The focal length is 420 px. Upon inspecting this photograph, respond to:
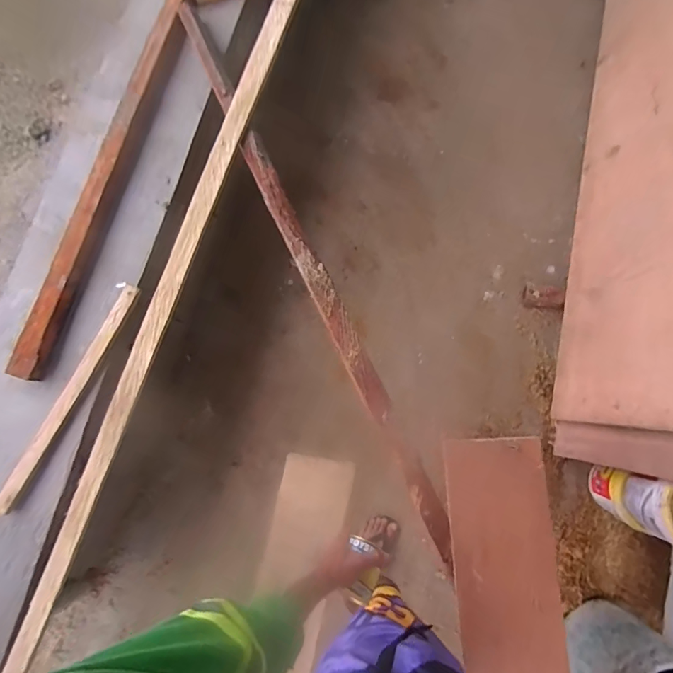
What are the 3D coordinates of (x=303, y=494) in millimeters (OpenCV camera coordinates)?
(-68, 337, 910)

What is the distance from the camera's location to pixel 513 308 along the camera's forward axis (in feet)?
4.705

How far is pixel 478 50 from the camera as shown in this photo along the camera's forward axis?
1.610 meters

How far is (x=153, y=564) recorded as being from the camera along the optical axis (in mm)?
1423

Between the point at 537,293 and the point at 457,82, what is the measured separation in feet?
2.925

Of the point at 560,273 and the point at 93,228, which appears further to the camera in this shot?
the point at 560,273

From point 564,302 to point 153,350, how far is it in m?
1.266

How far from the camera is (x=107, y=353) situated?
3.395ft

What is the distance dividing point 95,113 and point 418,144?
3.522ft

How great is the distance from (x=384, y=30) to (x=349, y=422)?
151.9cm

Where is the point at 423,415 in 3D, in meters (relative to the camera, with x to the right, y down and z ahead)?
(0.296, 0.261, 1.401)

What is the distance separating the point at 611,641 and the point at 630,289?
0.916 m

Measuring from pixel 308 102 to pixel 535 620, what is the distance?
1.667 metres

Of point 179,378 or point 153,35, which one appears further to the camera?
point 179,378

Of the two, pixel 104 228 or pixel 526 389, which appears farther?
pixel 526 389

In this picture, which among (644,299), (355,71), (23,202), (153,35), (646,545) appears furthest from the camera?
(23,202)

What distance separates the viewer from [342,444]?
145.5cm

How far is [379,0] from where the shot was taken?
1630 mm

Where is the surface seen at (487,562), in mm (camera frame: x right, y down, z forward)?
(307, 455, 849)

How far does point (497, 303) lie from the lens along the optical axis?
143.4 centimetres

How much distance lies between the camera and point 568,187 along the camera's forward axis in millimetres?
1440

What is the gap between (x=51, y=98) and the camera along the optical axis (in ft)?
6.584

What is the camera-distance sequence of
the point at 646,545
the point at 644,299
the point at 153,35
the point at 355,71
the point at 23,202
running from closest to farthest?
1. the point at 644,299
2. the point at 153,35
3. the point at 646,545
4. the point at 355,71
5. the point at 23,202
